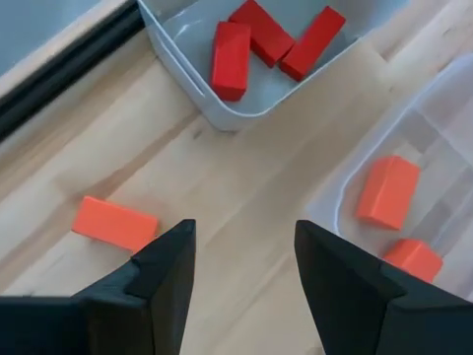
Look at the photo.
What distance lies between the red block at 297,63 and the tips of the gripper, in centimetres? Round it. 23
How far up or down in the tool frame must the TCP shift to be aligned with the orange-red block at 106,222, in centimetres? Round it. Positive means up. -6
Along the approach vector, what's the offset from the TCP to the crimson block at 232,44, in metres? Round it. 0.20
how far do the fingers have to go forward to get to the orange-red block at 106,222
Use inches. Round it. 5
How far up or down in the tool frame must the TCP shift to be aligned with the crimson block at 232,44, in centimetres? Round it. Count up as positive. 7
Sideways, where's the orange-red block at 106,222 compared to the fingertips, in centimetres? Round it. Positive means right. -10
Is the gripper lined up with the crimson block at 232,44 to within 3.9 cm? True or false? false
